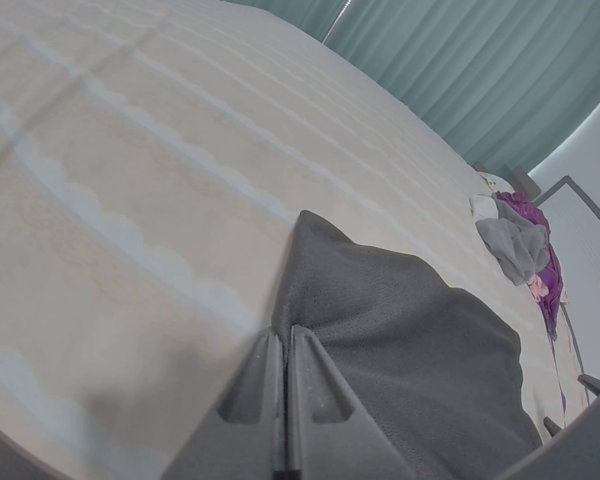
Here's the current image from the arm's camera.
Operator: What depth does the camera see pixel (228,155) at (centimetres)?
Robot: 16.2
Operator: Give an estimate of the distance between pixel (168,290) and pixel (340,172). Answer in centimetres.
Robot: 19.1
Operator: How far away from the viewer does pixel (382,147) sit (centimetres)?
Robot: 35.7
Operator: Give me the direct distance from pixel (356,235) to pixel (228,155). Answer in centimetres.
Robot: 11.7
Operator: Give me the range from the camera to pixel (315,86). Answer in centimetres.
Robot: 37.1
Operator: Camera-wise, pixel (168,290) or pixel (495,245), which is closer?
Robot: pixel (168,290)
